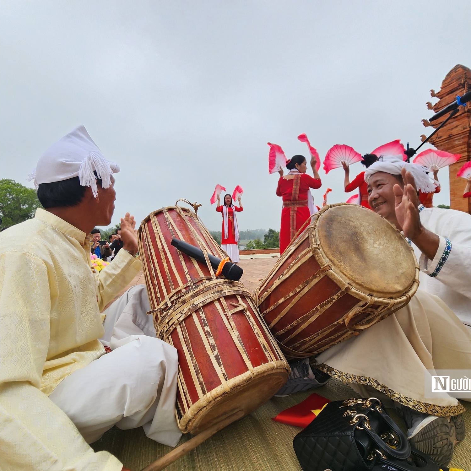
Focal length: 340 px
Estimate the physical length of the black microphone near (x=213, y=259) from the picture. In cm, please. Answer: around 27 cm
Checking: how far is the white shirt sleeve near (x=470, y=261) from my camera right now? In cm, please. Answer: around 109 cm
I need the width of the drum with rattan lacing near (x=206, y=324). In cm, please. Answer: around 29 cm
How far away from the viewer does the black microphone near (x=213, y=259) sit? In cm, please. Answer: around 115 cm
